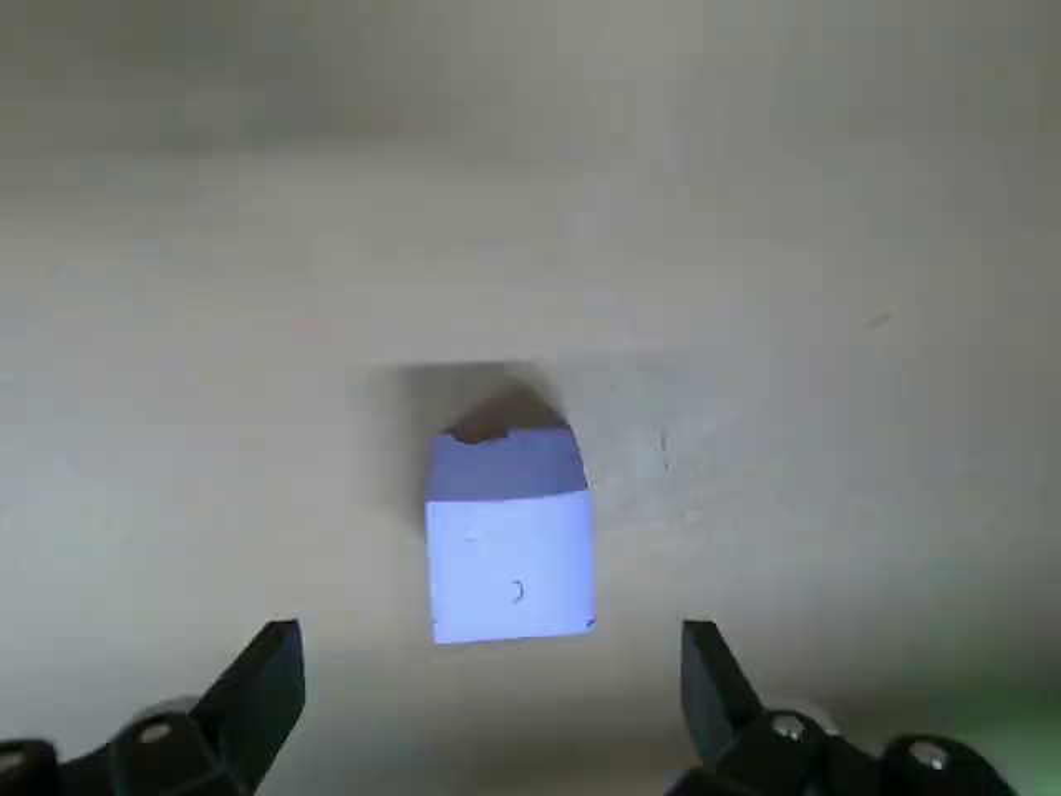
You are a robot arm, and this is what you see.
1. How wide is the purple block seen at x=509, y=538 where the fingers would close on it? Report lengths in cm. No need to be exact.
6 centimeters
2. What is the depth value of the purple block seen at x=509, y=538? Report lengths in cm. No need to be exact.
22 centimeters
